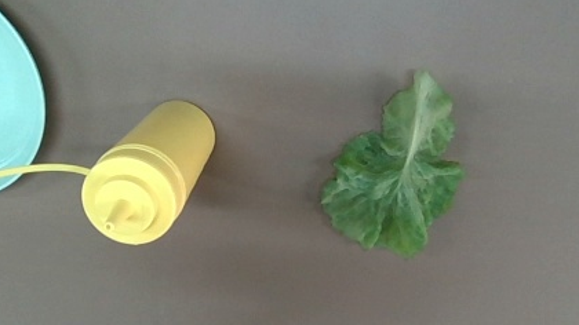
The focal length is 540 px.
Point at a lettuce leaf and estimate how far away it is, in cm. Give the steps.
Pixel: (390, 186)
Opposite edges: (356, 240), (448, 97)
Size in pixels = √((448 − 356)² + (240 − 97)²) = 170 px
Physical size ≈ 15.4 cm
Depth = focal length × physical size / size in pixels = 540 × 15.4 / 170 = 48.9 cm
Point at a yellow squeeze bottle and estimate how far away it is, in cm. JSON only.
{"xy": [139, 183], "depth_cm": 32.8}
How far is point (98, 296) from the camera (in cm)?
56.8
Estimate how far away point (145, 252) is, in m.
0.543
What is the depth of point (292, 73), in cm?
46.2
